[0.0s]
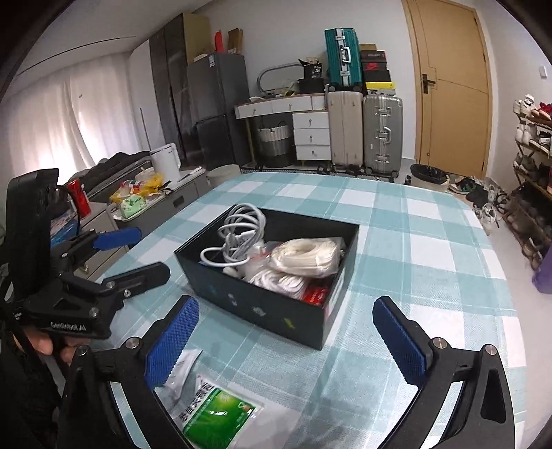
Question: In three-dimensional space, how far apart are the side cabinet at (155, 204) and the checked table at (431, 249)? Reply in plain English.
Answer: Straight-line distance, the side cabinet at (155, 204) to the checked table at (431, 249): 40.8 inches.

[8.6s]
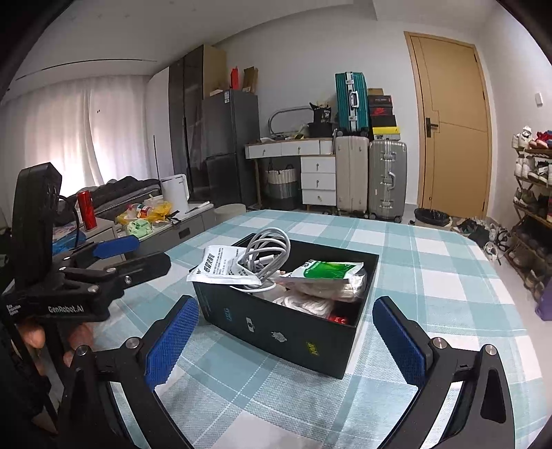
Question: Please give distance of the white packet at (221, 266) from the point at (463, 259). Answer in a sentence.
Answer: The vector from the white packet at (221, 266) to the point at (463, 259) has a length of 17.4 inches.

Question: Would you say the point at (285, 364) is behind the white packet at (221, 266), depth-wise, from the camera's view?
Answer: No

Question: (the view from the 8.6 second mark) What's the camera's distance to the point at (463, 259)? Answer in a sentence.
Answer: Looking through the camera, the point at (463, 259) is about 12.5 inches away.

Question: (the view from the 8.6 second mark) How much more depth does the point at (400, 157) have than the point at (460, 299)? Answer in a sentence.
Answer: Relative to the point at (460, 299), the point at (400, 157) is further back by 50.9 inches.

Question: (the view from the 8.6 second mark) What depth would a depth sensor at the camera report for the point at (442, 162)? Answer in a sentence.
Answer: The range from the camera to the point at (442, 162) is 67.6 inches.

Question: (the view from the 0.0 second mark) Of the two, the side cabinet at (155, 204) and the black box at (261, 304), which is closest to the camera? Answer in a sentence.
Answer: For the side cabinet at (155, 204) versus the black box at (261, 304), closer to the camera is the black box.

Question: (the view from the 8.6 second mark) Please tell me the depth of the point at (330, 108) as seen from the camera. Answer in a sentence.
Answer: From the lens, the point at (330, 108) is about 67.1 inches away.

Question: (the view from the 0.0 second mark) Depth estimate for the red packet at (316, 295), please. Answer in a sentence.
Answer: In camera coordinates, the red packet at (316, 295) has a depth of 8.3 inches.

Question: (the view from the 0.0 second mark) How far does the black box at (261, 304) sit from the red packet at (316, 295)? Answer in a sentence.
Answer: A string stretched from the red packet at (316, 295) to the black box at (261, 304) would measure 2.4 inches.

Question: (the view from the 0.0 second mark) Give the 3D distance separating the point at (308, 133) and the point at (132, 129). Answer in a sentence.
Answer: Between the point at (308, 133) and the point at (132, 129), the distance is 117.1 inches.

